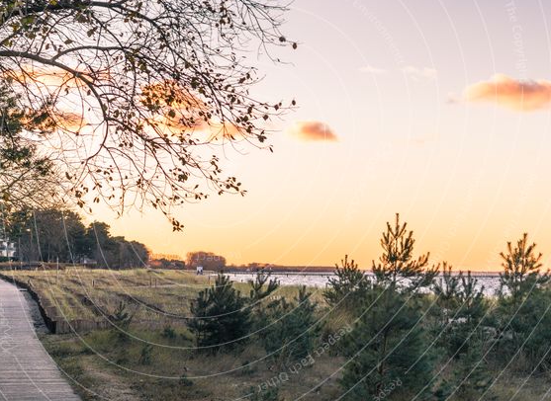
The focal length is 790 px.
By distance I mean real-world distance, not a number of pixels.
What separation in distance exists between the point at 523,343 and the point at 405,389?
20.1 feet

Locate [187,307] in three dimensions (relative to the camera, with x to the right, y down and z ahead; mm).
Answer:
(-3228, 3932, 29040)

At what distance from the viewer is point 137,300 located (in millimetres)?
31287

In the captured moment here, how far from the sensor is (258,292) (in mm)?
17724

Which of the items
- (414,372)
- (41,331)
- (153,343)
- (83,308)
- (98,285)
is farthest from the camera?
(98,285)

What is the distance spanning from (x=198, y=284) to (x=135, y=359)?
1065 inches

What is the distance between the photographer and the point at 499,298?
731 inches

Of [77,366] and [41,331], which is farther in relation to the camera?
[41,331]

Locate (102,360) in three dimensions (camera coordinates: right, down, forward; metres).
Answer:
(-3.93, 3.62, 17.90)

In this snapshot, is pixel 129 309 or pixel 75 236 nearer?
pixel 129 309

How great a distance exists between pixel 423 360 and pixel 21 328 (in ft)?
49.5

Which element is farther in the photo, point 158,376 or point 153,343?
point 153,343

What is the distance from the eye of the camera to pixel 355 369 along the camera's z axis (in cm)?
1195

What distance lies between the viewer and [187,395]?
47.0ft

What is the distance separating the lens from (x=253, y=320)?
58.1ft

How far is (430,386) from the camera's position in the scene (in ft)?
40.0

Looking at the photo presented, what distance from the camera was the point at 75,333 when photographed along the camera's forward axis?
21.6 metres

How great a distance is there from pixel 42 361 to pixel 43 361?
21 mm

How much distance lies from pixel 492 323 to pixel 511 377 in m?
2.14

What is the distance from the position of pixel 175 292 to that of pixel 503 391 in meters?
23.0

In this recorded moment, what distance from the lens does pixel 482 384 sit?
14.4 m

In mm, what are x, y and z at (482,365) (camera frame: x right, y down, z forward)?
(3969, 3185, 15571)

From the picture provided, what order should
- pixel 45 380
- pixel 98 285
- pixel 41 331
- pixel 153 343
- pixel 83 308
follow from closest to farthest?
pixel 45 380
pixel 153 343
pixel 41 331
pixel 83 308
pixel 98 285
